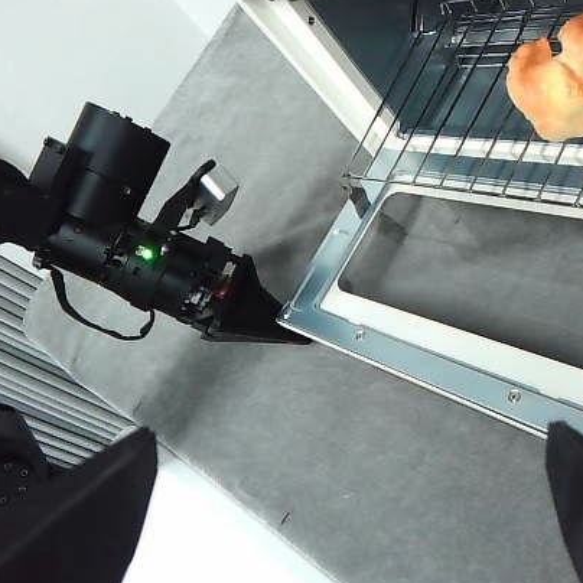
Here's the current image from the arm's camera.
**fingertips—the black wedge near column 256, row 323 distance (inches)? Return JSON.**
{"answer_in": 14.9}

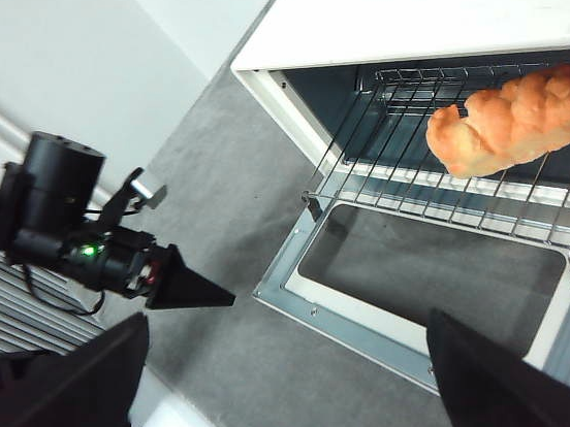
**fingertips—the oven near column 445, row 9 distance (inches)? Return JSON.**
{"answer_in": 9.3}

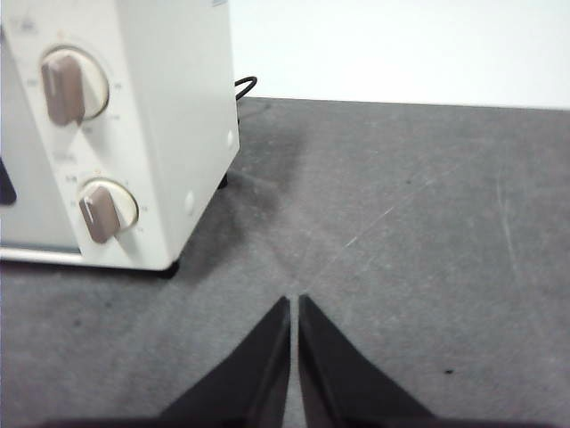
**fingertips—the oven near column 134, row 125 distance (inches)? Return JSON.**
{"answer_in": 6.1}

